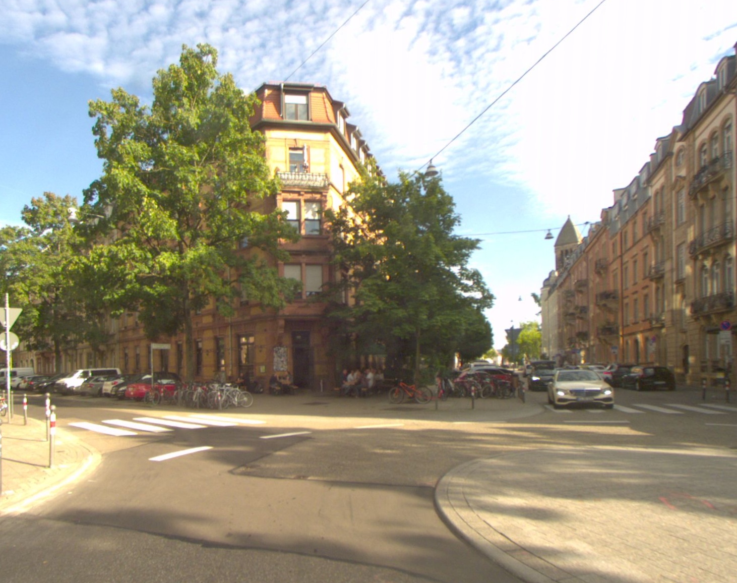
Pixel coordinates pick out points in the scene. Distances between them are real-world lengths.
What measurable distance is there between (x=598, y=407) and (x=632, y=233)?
32.5m

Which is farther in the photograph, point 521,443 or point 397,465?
point 521,443

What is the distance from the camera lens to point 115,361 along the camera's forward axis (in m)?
40.6

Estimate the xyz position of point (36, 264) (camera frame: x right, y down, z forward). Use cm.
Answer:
(-2552, -230, 3219)

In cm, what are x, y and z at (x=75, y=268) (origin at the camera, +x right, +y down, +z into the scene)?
(-1520, -133, 2202)

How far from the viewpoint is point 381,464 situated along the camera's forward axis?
7318 millimetres

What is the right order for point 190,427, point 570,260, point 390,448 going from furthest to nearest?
1. point 570,260
2. point 190,427
3. point 390,448

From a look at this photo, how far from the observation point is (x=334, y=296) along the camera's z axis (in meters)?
23.9

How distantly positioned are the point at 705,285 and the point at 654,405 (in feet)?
52.1

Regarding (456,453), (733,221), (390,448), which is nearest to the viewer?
(456,453)

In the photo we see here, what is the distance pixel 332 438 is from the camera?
10185mm

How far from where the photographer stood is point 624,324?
47.6 m

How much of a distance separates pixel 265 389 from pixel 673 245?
29228 millimetres

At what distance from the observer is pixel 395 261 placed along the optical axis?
69.3 ft

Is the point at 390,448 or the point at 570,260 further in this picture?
the point at 570,260

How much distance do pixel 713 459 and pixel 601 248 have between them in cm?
5543

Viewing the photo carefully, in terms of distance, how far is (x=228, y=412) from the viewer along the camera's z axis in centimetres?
1695

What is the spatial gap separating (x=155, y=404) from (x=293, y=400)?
6.62 meters

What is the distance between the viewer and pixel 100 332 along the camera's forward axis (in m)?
36.8

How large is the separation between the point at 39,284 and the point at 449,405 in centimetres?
3177

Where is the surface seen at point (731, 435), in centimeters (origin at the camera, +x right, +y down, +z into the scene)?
(760, 319, 1091)

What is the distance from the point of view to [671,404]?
1925 centimetres

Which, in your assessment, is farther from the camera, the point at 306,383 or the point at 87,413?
the point at 306,383
